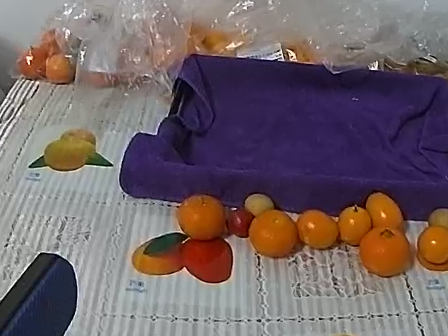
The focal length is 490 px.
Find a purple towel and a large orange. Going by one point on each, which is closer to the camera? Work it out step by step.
Purple towel: pixel (308, 135), depth ≈ 53.2 cm
Large orange: pixel (383, 250), depth ≈ 37.8 cm
Depths: 37.8 < 53.2
Closer to the camera: large orange
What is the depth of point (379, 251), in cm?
37.8
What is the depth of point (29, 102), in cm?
53.5
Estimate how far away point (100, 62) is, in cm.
55.5
